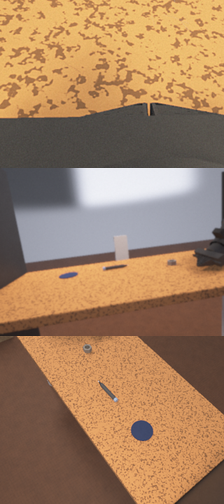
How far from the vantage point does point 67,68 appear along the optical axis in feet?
0.561

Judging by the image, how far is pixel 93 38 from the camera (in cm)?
18.9

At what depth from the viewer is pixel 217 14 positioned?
0.216 meters

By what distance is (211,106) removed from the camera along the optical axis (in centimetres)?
15.9

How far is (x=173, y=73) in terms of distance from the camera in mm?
173

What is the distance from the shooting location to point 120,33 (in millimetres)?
194

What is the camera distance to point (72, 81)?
165 mm
